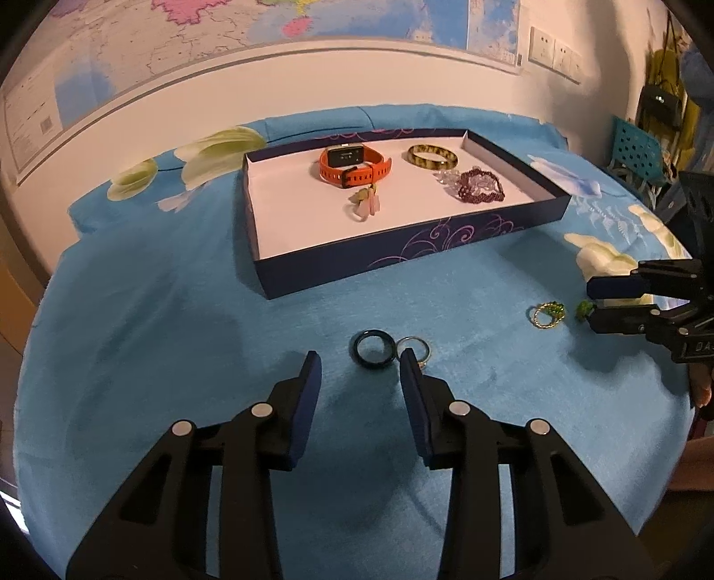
closest between the small charm at (366, 205) and the counter at (133, 339) - the counter
the box at (399, 244) depth (from camera) - 168 millimeters
deeper of the spot at pixel (270, 360) and the spot at pixel (467, 405) - the spot at pixel (270, 360)
d(the spot at pixel (239, 177), the box at (399, 244)) - 204 millimeters
greater camera distance (the spot at pixel (239, 177), the spot at pixel (412, 345)) - the spot at pixel (239, 177)
lens-to-spot at pixel (172, 370) distance - 125 millimeters
